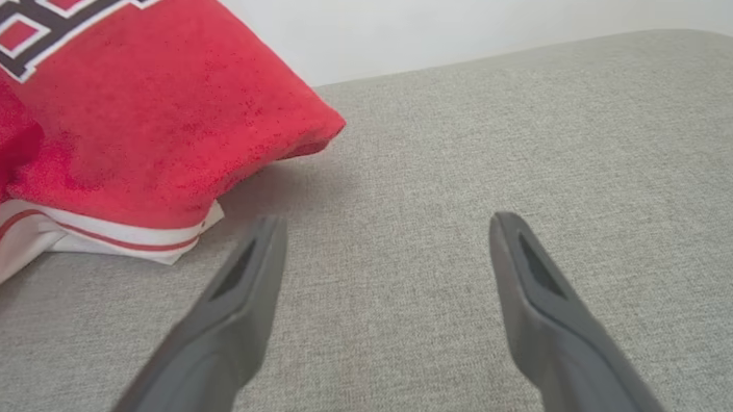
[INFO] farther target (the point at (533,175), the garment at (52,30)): point at (533,175)
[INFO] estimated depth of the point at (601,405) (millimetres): 64
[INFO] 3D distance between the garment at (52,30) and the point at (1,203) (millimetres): 83
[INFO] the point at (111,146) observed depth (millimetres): 207
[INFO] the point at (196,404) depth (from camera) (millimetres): 70
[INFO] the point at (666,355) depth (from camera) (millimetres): 164
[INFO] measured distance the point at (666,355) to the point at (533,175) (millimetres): 113
